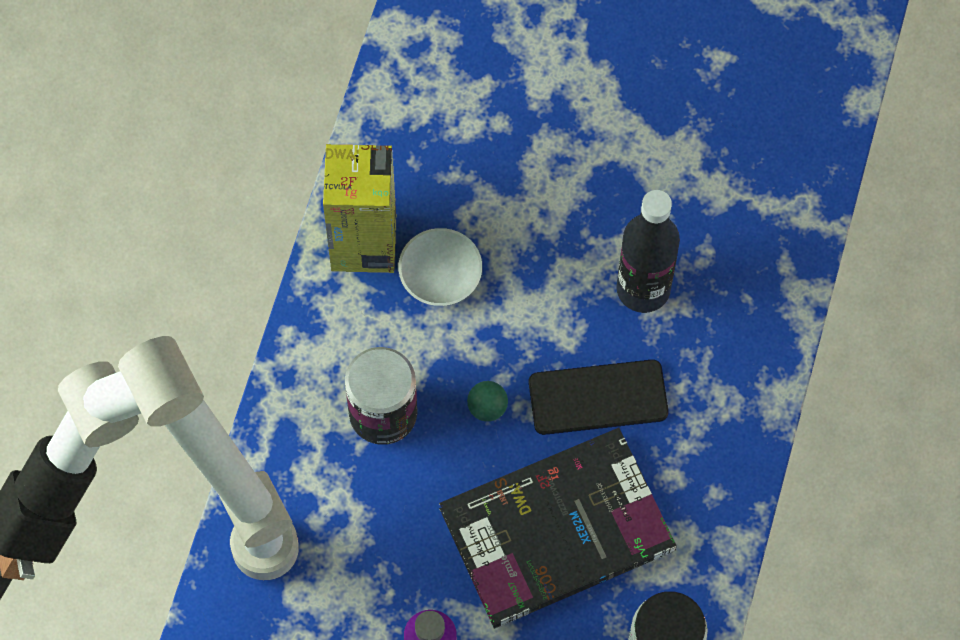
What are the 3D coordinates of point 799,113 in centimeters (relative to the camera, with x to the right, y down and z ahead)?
(36.1, -23.3, 310.3)

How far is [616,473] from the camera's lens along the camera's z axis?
2927 mm

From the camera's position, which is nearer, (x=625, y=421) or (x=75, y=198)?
(x=625, y=421)

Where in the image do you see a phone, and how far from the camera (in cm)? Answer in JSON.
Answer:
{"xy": [598, 397], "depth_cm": 297.1}

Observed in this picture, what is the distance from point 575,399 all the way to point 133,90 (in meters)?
1.369

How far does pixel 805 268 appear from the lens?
9.957 ft

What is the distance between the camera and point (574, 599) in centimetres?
289.7

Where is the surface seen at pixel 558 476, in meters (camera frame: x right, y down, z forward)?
(0.084, 0.167, 2.926)

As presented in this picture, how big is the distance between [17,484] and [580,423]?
687mm

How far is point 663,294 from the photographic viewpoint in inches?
117.42

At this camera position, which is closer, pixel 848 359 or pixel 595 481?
pixel 595 481

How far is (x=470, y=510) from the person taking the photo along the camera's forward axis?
2.912 meters

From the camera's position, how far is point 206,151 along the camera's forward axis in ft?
13.371

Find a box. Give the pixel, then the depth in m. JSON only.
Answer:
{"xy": [360, 208], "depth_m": 2.867}

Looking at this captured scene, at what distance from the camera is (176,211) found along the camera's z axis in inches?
159.07

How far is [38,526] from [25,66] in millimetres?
1720

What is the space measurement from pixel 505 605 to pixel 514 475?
0.469ft

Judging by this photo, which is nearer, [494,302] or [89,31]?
[494,302]

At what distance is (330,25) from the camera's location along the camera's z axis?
4.152m
